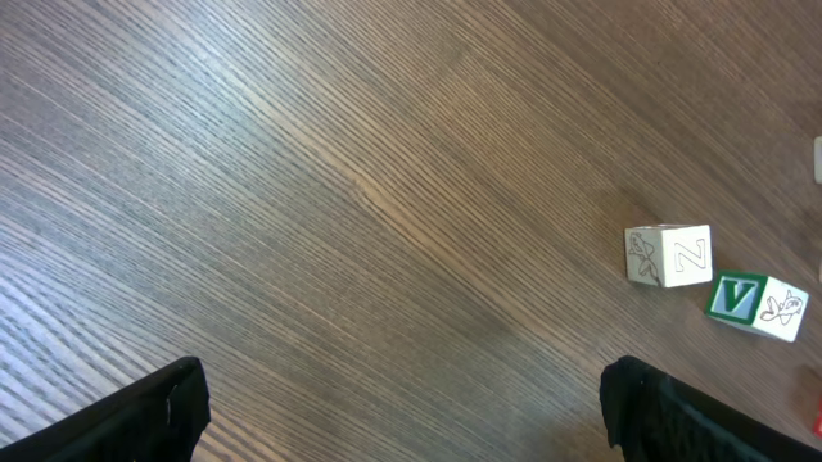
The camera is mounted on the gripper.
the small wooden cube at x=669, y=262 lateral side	right
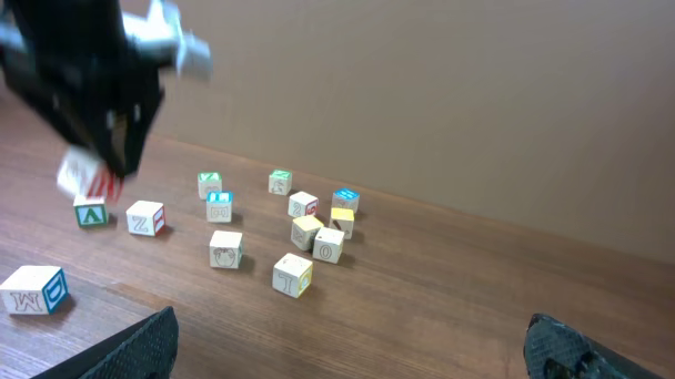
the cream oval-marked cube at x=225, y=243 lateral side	left
